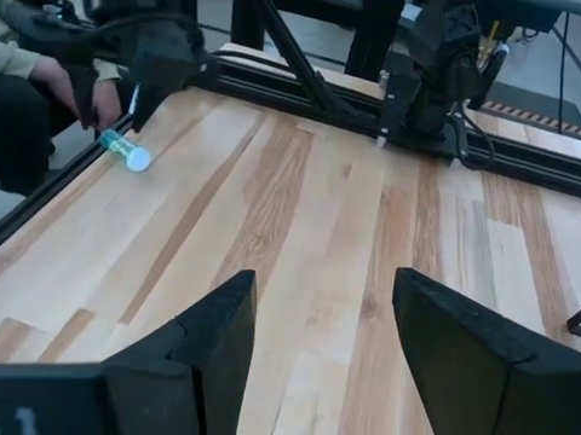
distance camera to the surface at x=149, y=133 - 49.0 cm
real distance the surface at x=173, y=174 to the surface at x=214, y=201 - 6.2 cm
sensor-to-black frame rail located at x=78, y=167 distance - 42.6 cm
spatial distance the black frame rail located at x=78, y=167 to the surface at x=563, y=100 - 342.7 cm
camera range to the surface at x=375, y=283 - 38.0 cm
